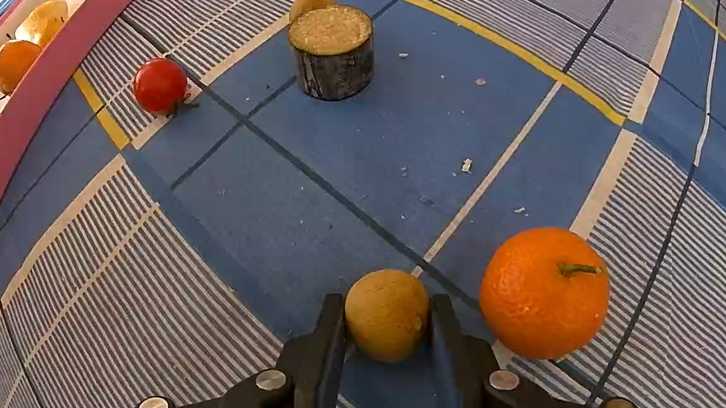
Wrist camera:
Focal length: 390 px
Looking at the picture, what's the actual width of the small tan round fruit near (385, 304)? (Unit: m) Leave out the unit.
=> 0.022
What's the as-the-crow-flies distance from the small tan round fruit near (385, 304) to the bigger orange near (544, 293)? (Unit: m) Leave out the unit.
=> 0.042
